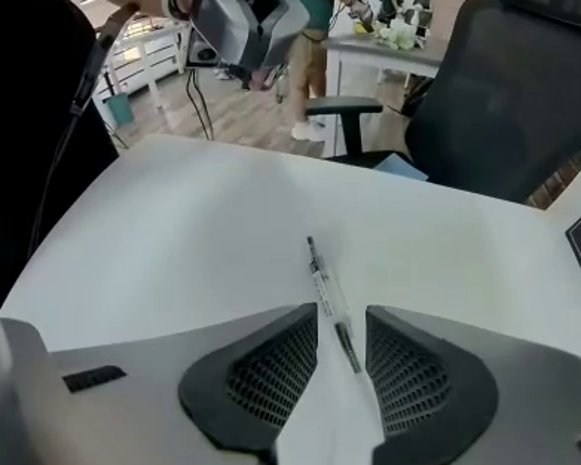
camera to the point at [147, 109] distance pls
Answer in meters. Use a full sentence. The distance between the lens and the point at [147, 109] is 2.072 metres.
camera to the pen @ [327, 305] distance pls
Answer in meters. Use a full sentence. The distance between the lens and the pen @ [327, 305] is 0.139 metres.
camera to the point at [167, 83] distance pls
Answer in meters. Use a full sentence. The distance between the lens and the point at [167, 83] is 2.464 metres.
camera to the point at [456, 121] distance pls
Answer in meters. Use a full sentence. The distance between the lens and the point at [456, 121] is 0.435 metres.
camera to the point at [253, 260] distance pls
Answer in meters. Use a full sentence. The distance between the lens and the point at [253, 260] is 0.162 metres.
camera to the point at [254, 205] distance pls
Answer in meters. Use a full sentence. The distance between the lens and the point at [254, 205] is 0.190 metres.
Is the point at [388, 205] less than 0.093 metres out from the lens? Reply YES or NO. NO
